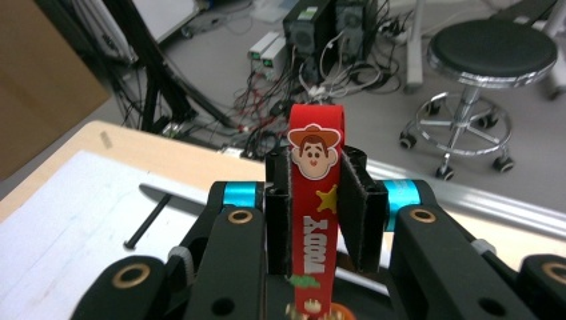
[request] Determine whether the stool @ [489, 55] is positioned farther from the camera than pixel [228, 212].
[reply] Yes
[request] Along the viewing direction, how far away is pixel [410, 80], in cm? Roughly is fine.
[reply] 127 centimetres
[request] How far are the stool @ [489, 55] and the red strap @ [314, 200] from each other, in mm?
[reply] 917 millimetres
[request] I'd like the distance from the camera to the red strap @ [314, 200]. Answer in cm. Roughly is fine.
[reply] 10 centimetres
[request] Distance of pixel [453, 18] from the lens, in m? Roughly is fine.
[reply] 1.63 metres
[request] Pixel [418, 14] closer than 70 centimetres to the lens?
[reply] No
